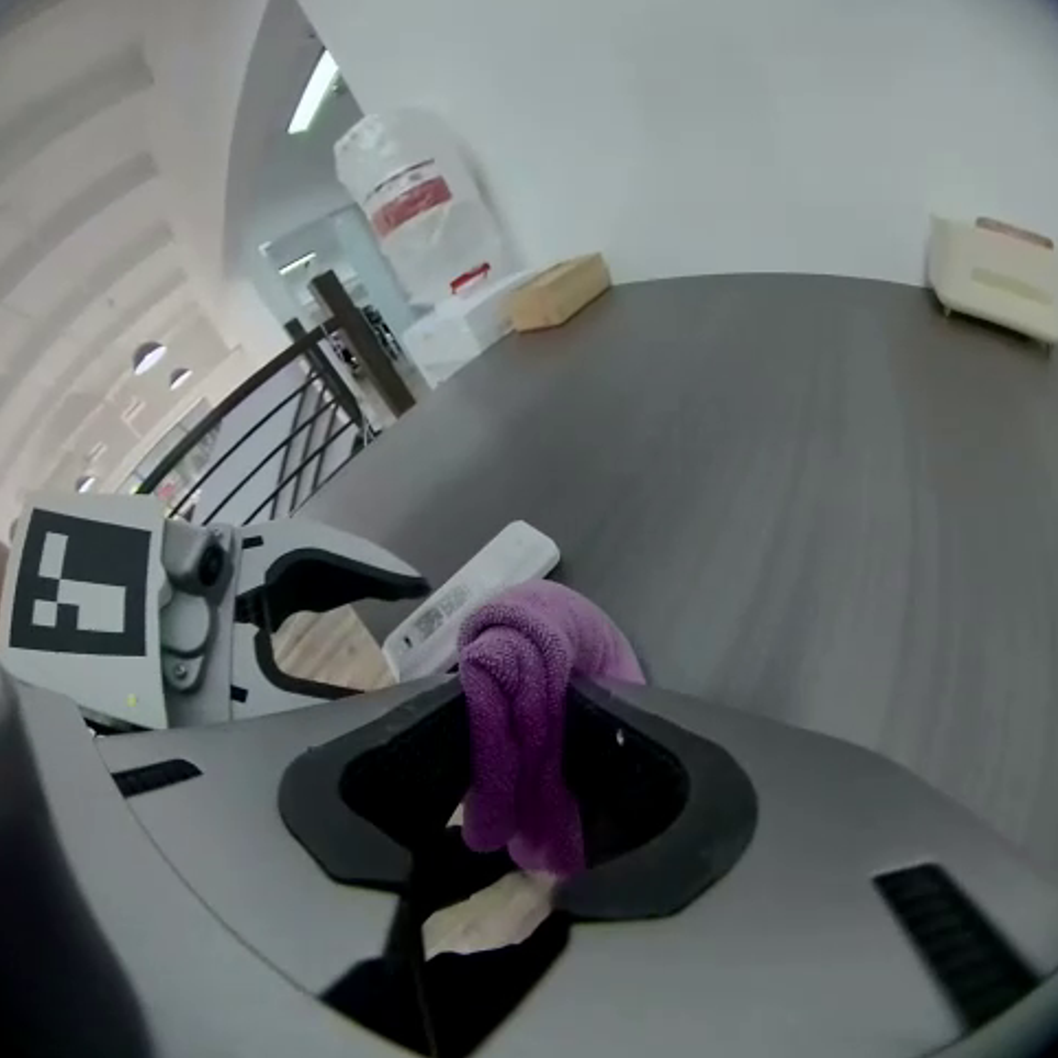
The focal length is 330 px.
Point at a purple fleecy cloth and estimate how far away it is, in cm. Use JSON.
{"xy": [541, 633], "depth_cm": 9.7}
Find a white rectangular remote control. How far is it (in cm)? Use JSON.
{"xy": [420, 648], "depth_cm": 18.7}
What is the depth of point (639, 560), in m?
0.20
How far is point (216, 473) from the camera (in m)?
1.71
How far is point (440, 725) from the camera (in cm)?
7.7
